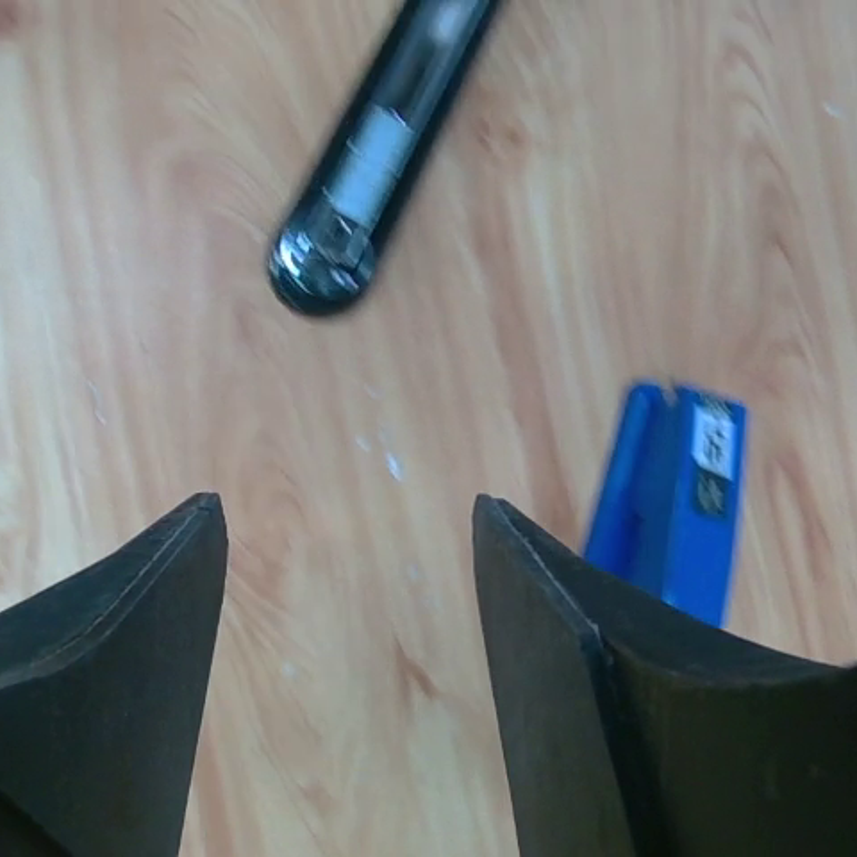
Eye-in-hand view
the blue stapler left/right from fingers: 4.1 in right
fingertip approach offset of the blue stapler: 1.8 in
